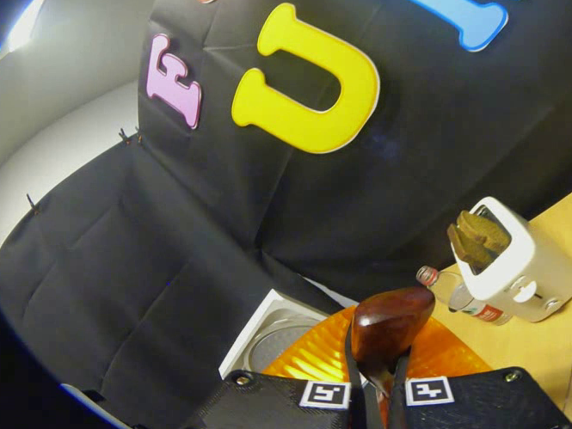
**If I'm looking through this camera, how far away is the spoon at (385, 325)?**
It's roughly 3.1 inches from the lens.

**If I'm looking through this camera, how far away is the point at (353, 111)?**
It's roughly 19.0 inches from the lens.

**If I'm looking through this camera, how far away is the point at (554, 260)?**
It's roughly 8.7 inches from the lens.

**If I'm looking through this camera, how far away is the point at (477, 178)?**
It's roughly 16.9 inches from the lens.

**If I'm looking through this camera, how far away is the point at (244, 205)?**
It's roughly 30.4 inches from the lens.

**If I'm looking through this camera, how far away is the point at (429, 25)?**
It's roughly 11.7 inches from the lens.

